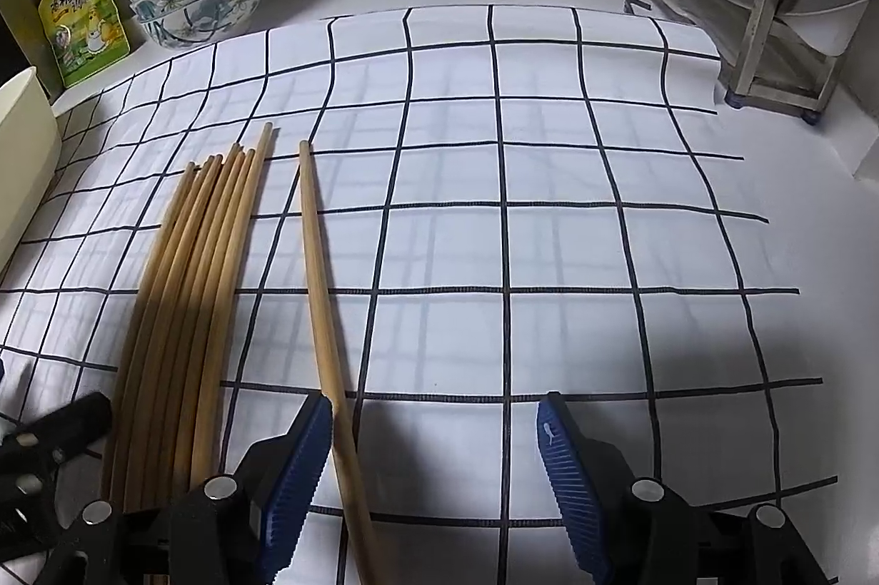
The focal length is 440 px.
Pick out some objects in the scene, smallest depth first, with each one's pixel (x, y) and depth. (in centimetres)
1. wooden chopstick: [206, 428]; 13.4 cm
2. wooden chopstick: [165, 242]; 17.8 cm

